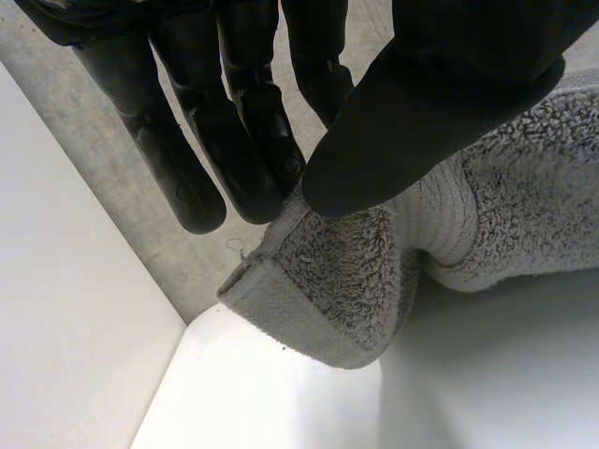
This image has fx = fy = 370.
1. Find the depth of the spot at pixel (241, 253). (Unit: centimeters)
The z-distance from the camera to the spot at pixel (241, 253) is 67.7 centimeters.
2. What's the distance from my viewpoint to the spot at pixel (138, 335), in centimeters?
The estimated depth of the spot at pixel (138, 335) from the camera is 53.3 centimeters.
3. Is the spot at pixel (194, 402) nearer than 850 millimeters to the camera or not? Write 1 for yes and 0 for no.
1
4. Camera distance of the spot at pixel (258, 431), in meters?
Seen from the camera, the spot at pixel (258, 431) lies at a depth of 0.321 meters.
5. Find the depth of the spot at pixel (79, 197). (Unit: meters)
The range from the camera to the spot at pixel (79, 197) is 0.584 meters.
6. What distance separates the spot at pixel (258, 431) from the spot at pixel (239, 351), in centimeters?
Taking depth into account, the spot at pixel (258, 431) and the spot at pixel (239, 351) are 16.5 centimeters apart.
